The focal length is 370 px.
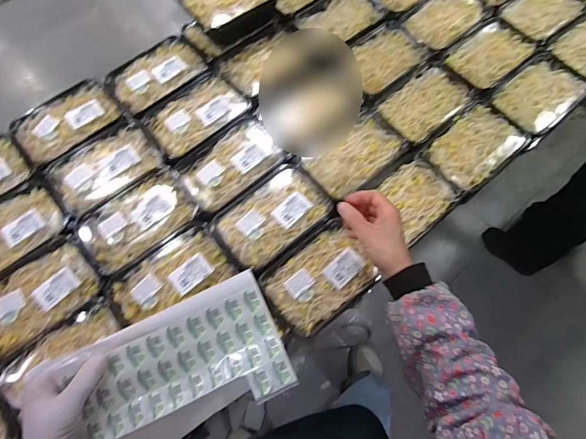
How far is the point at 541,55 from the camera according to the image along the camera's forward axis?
0.748 meters

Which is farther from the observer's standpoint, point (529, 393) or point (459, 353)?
point (529, 393)

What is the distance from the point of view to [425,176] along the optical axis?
64.7 centimetres

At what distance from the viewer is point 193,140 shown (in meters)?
0.686

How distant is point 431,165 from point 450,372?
1.220 feet

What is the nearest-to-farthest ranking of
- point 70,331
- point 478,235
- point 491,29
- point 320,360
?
point 70,331 → point 491,29 → point 320,360 → point 478,235

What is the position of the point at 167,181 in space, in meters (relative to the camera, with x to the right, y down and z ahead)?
(-0.214, -0.064, 0.650)

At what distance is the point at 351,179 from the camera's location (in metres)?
0.649

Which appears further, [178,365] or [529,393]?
[529,393]

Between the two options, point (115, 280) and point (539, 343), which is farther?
point (539, 343)

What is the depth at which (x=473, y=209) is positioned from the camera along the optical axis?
1.692m

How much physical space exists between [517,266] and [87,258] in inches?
60.68

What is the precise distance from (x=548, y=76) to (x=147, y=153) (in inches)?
30.38

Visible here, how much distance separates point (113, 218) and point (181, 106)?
0.243 metres

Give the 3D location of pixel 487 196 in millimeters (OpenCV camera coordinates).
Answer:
(898, -103, 1699)

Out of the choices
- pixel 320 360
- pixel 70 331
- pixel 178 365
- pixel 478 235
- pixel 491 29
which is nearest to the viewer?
pixel 178 365

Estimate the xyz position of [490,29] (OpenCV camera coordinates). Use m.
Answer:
(0.411, -0.394, 0.775)

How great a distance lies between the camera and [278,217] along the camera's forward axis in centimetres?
61.3

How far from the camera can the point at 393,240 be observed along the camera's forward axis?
0.462 meters

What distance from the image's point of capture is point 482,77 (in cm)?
73.4

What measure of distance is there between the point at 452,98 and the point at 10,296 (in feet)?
2.691

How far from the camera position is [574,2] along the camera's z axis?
80.2 centimetres

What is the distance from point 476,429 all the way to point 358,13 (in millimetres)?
771
